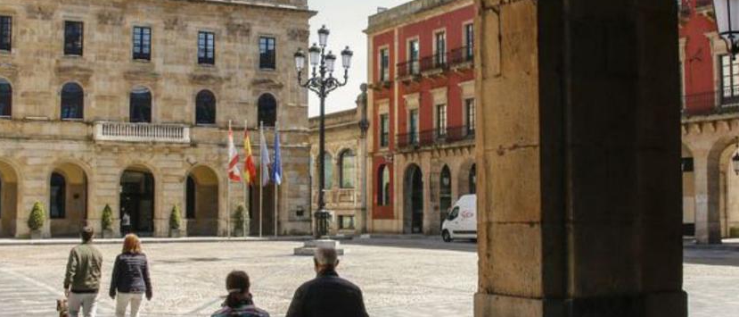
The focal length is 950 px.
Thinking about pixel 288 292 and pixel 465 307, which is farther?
pixel 288 292

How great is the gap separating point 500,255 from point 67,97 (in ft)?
132

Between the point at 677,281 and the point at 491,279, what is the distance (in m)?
1.22

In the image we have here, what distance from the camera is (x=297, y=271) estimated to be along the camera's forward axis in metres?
21.7

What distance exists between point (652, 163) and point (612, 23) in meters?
0.92

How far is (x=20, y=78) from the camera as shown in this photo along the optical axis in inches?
1653

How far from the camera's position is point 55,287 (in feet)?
58.6

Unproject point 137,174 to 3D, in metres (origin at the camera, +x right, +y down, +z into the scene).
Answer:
(-11.39, 0.78, 47.23)

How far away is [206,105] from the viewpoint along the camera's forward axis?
151 ft

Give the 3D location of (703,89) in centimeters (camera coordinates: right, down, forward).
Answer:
(1159, -238, 3235)

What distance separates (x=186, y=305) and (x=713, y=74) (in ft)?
77.2

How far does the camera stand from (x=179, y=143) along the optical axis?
44771 millimetres

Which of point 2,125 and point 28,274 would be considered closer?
point 28,274

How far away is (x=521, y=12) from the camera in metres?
5.71

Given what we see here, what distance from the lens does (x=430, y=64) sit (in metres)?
45.5

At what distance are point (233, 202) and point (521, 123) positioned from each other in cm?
4121

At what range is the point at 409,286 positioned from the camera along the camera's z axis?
17.2 m

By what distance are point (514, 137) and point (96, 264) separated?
581 centimetres

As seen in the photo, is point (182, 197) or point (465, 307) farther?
point (182, 197)

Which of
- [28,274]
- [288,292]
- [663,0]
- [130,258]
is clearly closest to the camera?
[663,0]

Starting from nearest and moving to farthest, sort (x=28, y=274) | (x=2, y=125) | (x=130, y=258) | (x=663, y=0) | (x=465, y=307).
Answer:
1. (x=663, y=0)
2. (x=130, y=258)
3. (x=465, y=307)
4. (x=28, y=274)
5. (x=2, y=125)

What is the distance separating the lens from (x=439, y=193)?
45.5 m

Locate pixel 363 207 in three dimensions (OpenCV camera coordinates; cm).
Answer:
(-32, 261, 5064)
